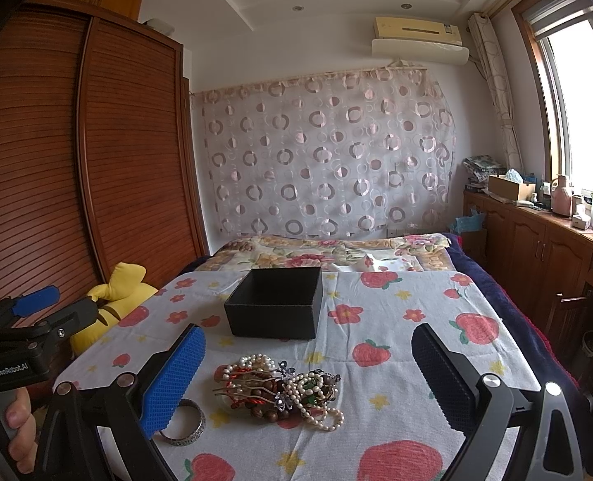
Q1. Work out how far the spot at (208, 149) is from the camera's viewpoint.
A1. It's 89.6 inches away.

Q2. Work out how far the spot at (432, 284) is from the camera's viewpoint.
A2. It's 17.0 inches away.

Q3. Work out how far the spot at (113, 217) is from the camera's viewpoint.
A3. It's 33.6 inches away.

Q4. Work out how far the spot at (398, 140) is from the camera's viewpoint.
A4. It's 76.4 inches away.

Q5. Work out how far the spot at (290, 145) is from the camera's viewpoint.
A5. It's 84.3 inches away.

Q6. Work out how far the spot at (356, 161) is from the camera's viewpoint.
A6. It's 81.9 inches away.

